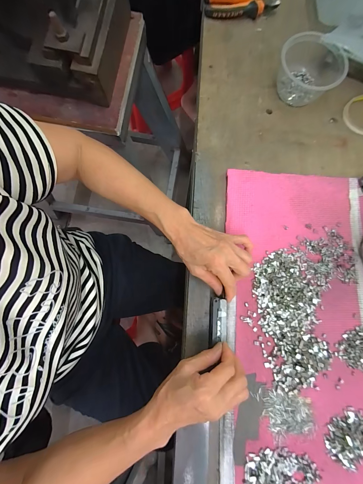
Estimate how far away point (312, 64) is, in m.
0.377
